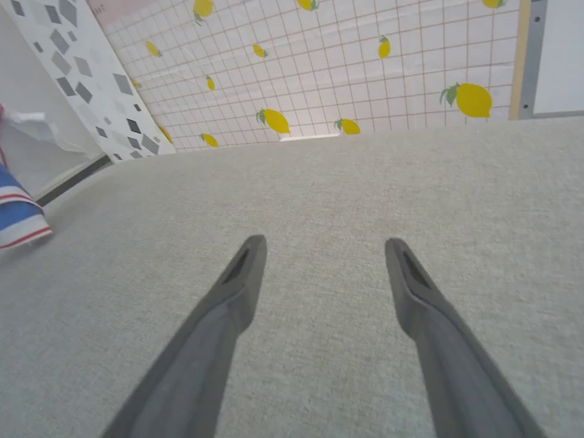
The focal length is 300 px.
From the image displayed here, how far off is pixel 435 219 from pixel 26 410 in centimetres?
30.7

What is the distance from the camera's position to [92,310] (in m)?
0.25

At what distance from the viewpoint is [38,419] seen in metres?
0.20

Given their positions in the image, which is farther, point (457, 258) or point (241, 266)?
point (457, 258)

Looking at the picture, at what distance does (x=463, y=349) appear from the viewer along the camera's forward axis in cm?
6.4

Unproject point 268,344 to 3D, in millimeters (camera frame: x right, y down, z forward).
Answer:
(-13, 72, 174)

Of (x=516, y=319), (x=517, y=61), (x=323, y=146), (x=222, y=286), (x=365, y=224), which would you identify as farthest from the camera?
(x=517, y=61)

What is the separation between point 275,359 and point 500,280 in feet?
0.43

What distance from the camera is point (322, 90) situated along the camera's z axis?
85.6cm

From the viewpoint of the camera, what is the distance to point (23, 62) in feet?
4.52

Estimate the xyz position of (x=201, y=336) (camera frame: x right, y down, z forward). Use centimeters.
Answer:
(-2.1, 2.7, 7.1)

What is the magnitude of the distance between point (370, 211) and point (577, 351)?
0.14 meters

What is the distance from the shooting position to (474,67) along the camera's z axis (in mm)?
646

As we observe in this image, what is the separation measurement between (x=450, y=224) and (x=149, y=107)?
131.7 centimetres

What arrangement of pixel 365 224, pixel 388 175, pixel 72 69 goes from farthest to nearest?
pixel 72 69, pixel 388 175, pixel 365 224

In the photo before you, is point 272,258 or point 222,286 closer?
point 222,286

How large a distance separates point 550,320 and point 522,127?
0.738 feet

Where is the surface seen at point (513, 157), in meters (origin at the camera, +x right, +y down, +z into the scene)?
(0.186, -0.051, 0.235)

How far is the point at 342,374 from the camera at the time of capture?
148 mm

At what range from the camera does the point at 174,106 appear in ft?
3.83

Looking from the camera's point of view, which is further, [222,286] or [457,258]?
[457,258]

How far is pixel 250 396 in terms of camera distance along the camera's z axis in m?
0.16

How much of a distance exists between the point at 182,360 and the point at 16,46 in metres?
1.90
